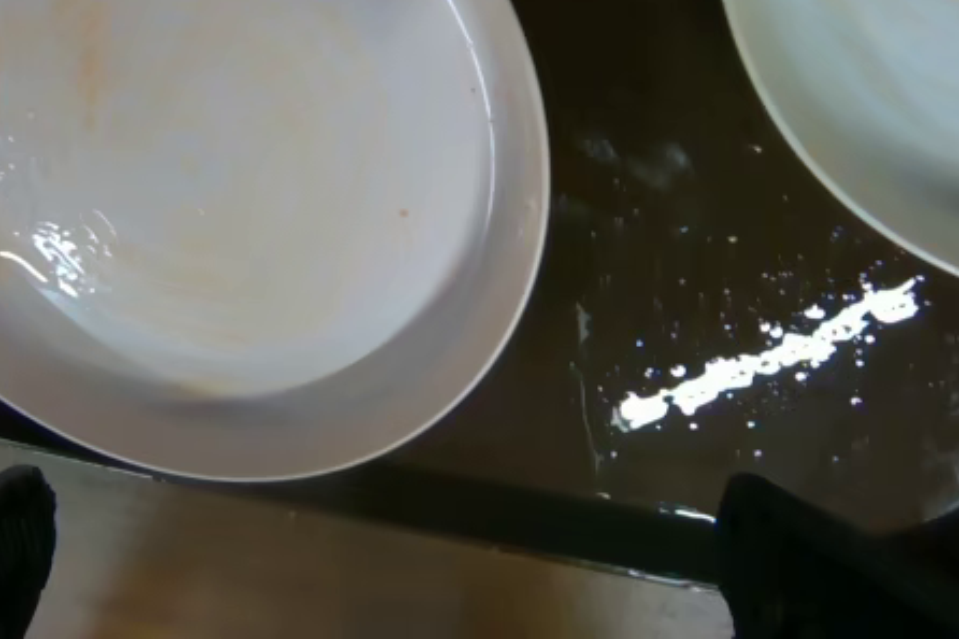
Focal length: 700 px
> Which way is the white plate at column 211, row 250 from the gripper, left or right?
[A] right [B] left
B
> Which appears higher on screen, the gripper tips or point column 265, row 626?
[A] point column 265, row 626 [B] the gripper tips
B
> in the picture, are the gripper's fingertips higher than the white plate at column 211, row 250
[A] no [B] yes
A
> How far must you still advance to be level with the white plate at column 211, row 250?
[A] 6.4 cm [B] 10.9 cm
B
